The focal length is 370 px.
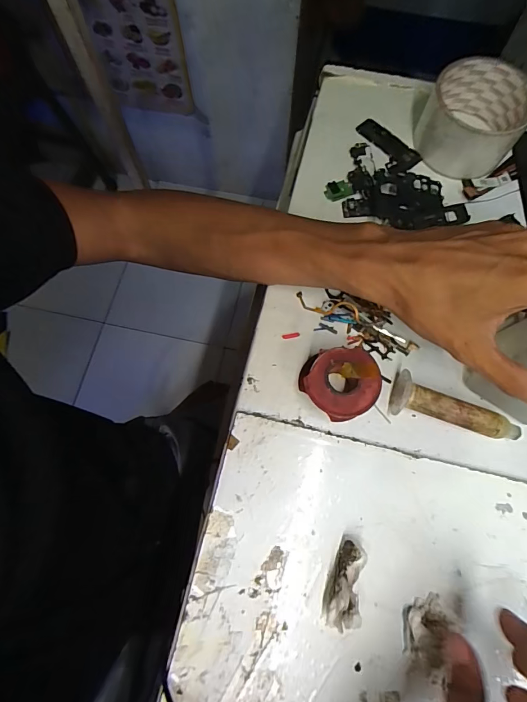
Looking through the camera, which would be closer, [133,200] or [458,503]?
[458,503]

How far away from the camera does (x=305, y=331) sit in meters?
0.291

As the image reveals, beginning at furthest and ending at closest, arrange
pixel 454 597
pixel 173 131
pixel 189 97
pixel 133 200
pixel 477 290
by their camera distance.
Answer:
pixel 173 131 > pixel 189 97 > pixel 133 200 > pixel 454 597 > pixel 477 290

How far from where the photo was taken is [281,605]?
0.230 metres

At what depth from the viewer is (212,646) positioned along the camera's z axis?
0.733 feet

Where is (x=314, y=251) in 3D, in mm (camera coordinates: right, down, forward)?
(35, -68, 258)

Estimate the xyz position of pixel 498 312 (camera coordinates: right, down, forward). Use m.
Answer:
(0.131, -0.022, 0.209)

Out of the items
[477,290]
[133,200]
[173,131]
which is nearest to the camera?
[477,290]

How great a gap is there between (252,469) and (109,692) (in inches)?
17.36

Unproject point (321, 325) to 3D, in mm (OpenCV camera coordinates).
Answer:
(45, -20, 292)

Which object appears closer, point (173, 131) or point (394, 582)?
point (394, 582)

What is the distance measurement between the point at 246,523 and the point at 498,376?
0.179 metres

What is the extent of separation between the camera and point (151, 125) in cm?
127.2

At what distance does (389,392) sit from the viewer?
0.278m

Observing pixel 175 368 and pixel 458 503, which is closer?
pixel 458 503

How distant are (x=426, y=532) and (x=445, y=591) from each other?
34 millimetres

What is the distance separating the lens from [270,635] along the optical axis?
0.740ft

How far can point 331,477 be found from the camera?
0.834 feet

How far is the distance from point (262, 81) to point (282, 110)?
10.0 centimetres

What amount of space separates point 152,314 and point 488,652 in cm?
119.1

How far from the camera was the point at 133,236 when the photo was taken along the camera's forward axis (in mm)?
334

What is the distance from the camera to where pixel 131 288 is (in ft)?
4.121

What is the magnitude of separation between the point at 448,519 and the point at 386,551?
48 mm
